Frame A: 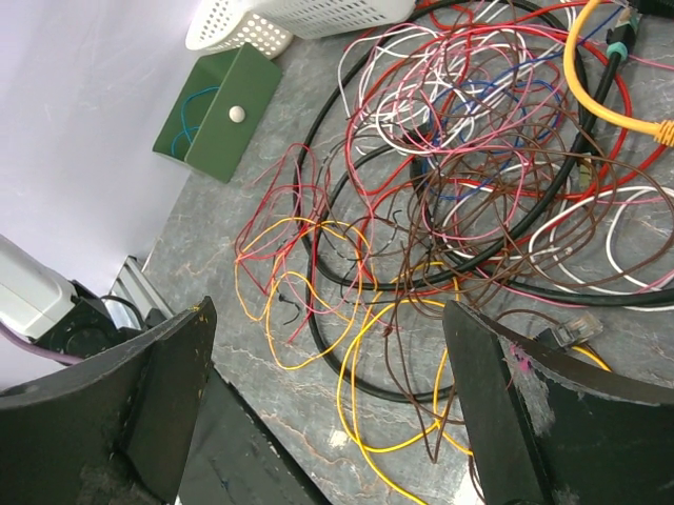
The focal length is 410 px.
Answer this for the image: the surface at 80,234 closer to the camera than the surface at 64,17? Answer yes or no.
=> No
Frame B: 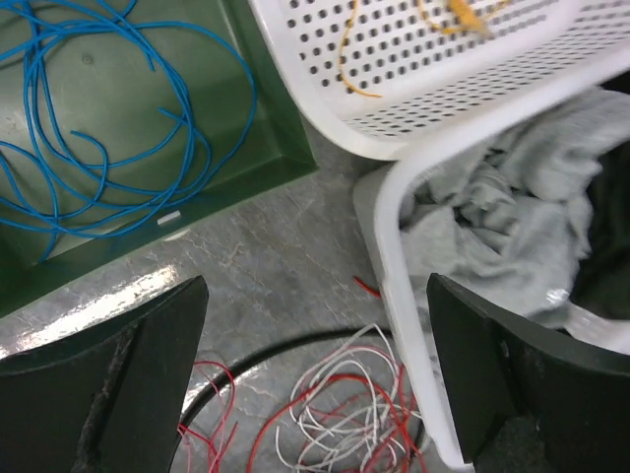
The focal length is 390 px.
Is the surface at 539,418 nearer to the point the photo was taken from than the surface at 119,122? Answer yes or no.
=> Yes
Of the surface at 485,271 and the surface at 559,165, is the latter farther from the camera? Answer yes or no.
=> No
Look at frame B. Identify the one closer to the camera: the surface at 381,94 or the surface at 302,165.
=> The surface at 302,165, it seems.
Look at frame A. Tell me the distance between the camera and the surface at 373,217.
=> About 36.3 cm.
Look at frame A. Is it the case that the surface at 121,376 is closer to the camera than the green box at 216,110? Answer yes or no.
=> Yes
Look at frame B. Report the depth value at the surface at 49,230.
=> Its depth is about 23.2 cm.
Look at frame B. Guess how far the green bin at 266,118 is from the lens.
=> 26.7 cm.
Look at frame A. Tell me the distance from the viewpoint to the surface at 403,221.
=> The camera is 34.0 cm from the surface at 403,221.
